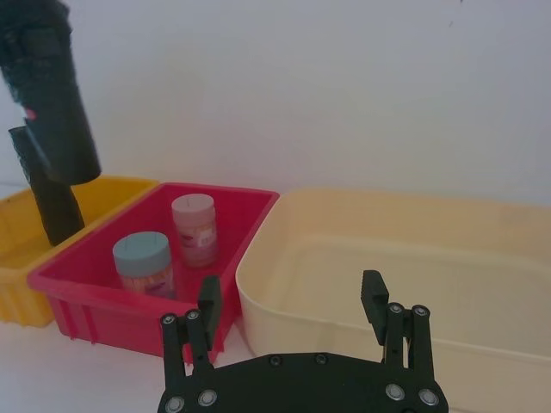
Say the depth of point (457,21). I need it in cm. 41.3 centimeters
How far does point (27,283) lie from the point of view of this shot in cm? 29.2 centimeters
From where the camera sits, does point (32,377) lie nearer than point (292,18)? yes
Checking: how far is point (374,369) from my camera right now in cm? 10.7 centimeters
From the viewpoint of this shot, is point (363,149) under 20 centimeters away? no
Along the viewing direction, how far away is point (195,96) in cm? 52.1 centimeters
